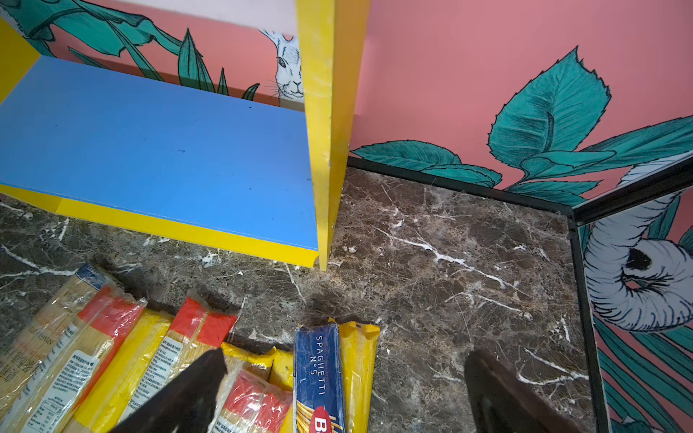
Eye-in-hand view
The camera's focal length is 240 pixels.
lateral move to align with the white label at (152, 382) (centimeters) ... left by 27.2
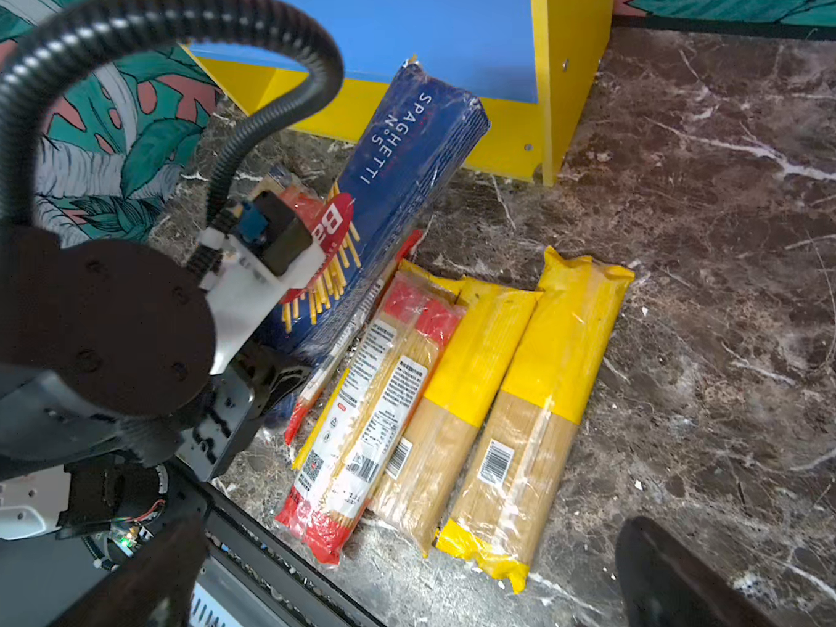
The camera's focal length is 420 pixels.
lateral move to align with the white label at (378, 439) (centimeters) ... left by 3.3
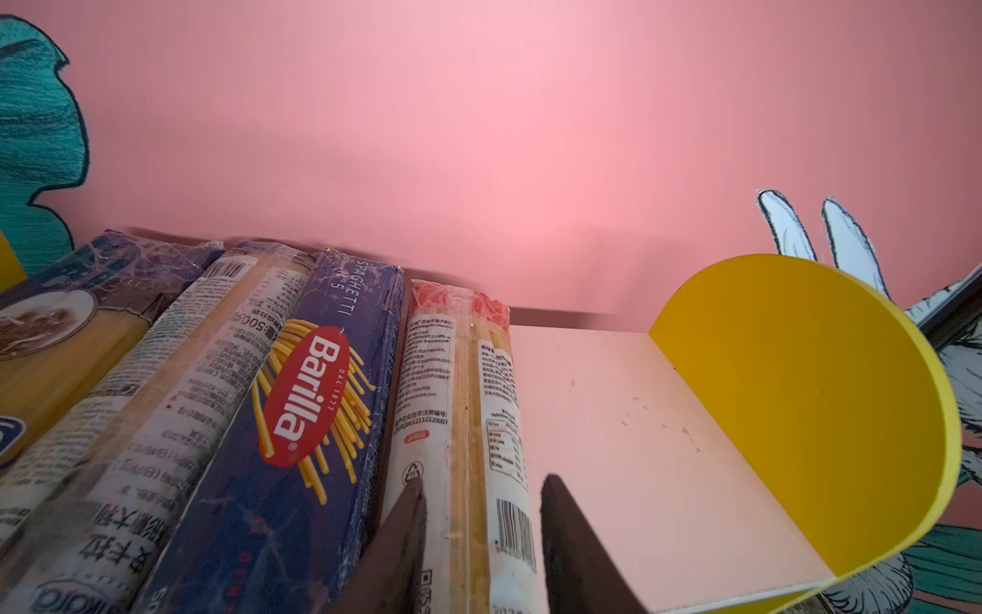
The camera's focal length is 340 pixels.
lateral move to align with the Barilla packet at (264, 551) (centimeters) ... left by 7.6
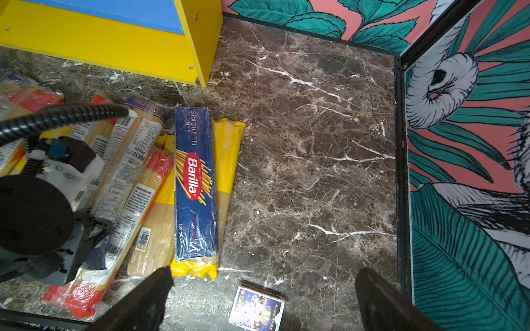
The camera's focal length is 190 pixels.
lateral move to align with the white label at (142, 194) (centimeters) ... left by 22.5
